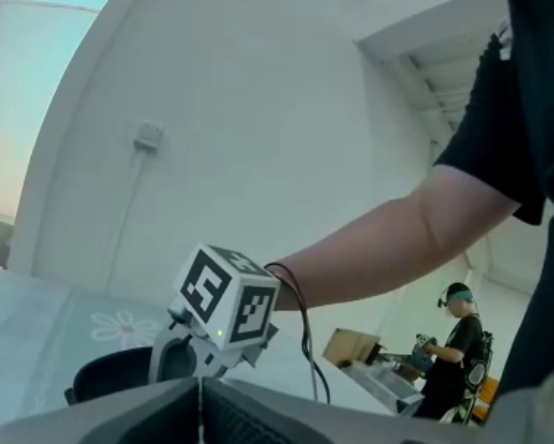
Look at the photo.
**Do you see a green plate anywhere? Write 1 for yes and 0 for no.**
0

